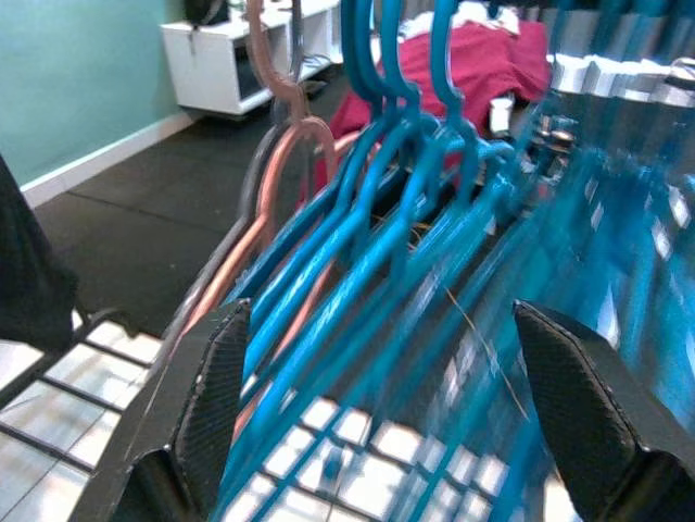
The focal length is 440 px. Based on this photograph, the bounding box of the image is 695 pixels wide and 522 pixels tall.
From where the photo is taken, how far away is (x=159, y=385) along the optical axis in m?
0.075

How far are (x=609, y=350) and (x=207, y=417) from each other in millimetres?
76

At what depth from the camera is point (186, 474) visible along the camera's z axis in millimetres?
68

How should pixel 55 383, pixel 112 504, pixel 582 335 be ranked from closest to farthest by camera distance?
1. pixel 112 504
2. pixel 582 335
3. pixel 55 383

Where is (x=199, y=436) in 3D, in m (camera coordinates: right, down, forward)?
(-0.025, 0.030, 0.072)

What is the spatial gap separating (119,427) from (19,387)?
41.55 inches

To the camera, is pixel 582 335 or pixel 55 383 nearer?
pixel 582 335

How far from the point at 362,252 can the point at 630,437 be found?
113 millimetres

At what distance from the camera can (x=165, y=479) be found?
0.216ft

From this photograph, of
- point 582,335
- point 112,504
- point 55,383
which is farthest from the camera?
point 55,383

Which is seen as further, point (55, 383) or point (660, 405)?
point (55, 383)

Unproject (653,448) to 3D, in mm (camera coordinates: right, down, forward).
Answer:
(45, 28, 64)

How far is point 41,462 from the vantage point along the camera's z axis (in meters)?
0.815

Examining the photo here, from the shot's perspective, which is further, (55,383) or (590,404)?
(55,383)

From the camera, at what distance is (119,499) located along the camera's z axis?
0.062 m

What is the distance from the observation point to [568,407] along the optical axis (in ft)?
0.275

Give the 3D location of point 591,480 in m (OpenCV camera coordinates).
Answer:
(0.042, 0.039, 0.076)

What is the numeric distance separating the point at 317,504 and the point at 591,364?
798mm

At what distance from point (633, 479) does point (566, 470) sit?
2.1 centimetres

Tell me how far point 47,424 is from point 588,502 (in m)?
1.050

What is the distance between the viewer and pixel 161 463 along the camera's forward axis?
0.064 metres

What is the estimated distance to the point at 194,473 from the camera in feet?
0.232

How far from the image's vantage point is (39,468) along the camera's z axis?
809mm
